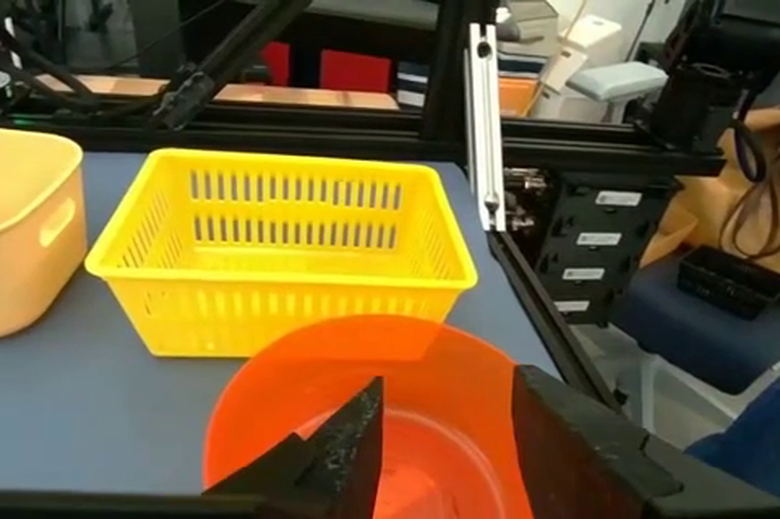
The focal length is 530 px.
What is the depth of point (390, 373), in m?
0.22
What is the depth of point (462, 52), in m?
0.39
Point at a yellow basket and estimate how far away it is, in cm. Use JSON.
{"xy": [258, 244], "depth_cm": 30.4}
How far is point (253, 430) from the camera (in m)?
0.18
